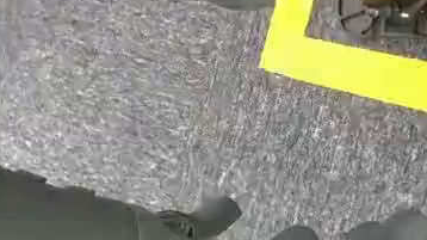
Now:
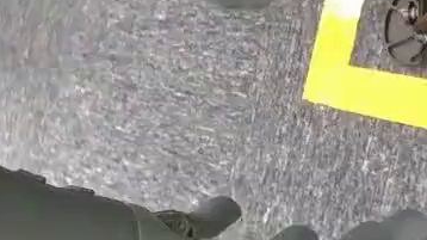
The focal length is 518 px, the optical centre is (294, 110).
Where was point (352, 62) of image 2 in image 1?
[307, 34]
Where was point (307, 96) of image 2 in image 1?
[263, 65]
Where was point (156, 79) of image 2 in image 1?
[117, 45]
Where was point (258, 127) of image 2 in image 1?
[216, 94]
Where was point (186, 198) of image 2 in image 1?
[144, 162]
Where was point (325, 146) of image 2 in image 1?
[279, 113]
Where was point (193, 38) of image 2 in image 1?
[155, 5]
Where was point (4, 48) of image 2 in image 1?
out of view
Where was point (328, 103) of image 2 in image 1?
[284, 72]
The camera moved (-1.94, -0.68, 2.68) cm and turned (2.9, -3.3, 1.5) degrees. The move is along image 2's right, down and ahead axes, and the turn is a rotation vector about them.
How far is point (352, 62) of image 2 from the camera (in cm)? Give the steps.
In image 1: (307, 34)
Lens distortion: small
Without the rotation = (307, 34) rotated by (-2.9, 3.3, -1.5) degrees = (335, 60)
Parallax in x = 335 - 352 = -17 px
Pixels from centre = 335 - 294 = 41 px
Depth = (focal length × move right - pixels from centre × move ahead) / parallax = (518 × (-1.94) - 41 × 2.68) / (-17) = (-1004.92 - 109.88) / (-17) = -1114.8 / (-17) = 65.6 cm
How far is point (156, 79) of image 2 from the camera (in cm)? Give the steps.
In image 1: (117, 45)
Lens distortion: small
Without the rotation = (117, 45) rotated by (-2.9, 3.3, -1.5) degrees = (149, 77)
Parallax in x = 149 - 156 = -7 px, too small to triangulate
Estimated depth ≈ 84.6 cm
